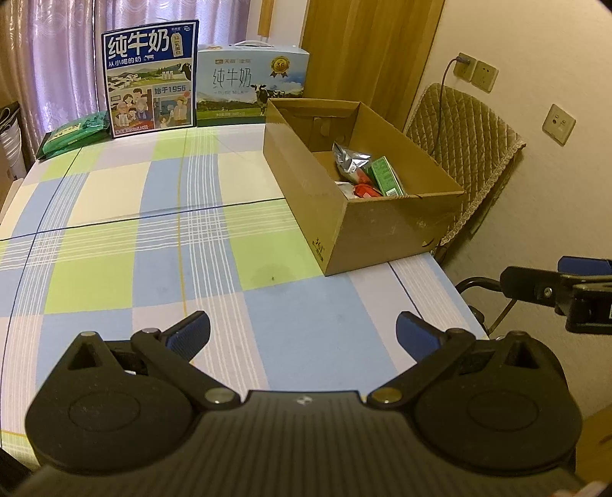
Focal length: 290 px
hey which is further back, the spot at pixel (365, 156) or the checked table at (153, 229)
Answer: The spot at pixel (365, 156), by depth.
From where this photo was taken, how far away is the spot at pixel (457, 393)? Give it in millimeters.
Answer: That's 55 millimeters.
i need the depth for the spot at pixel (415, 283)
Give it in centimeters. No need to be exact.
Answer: 40 centimeters from the camera.
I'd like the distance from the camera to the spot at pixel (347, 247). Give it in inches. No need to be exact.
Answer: Approximately 14 inches.
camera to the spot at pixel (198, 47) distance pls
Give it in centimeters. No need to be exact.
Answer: Its depth is about 53 centimeters.
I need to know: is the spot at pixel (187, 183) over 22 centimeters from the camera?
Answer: yes
